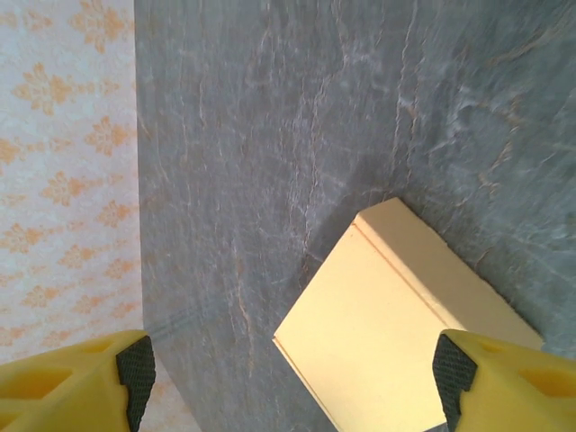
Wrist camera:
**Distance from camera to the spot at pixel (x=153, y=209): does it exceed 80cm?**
no

